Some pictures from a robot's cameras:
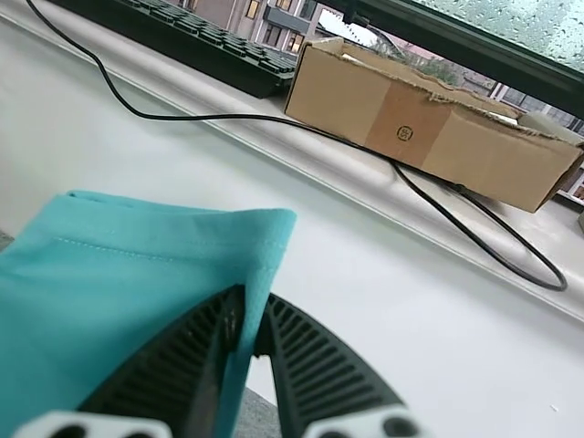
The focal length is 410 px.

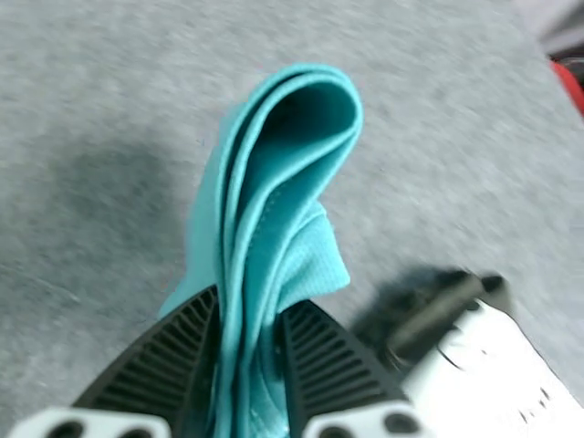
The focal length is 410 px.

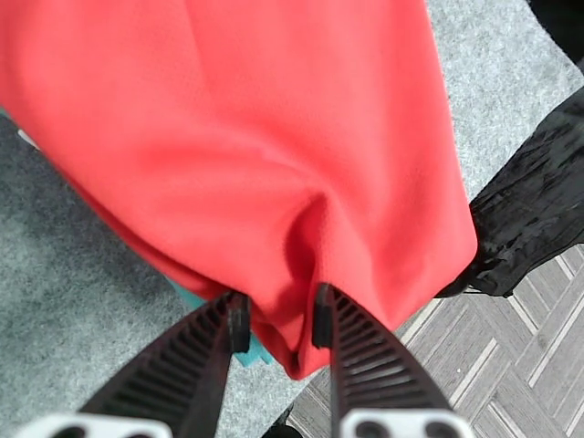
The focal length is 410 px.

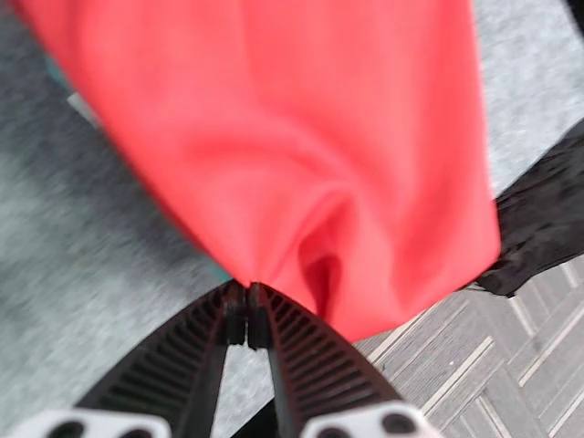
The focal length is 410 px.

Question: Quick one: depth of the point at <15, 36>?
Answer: 7.0 inches.

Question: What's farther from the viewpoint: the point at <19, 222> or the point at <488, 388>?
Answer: The point at <488, 388>.

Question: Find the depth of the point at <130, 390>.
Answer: 3.2 inches.

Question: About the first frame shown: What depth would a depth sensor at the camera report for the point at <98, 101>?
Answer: 13.9 inches.

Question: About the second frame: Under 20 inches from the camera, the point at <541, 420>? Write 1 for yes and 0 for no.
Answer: 1

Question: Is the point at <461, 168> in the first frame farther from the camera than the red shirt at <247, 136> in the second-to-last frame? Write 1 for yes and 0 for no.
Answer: 1

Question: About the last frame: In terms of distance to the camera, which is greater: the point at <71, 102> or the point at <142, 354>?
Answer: The point at <71, 102>.

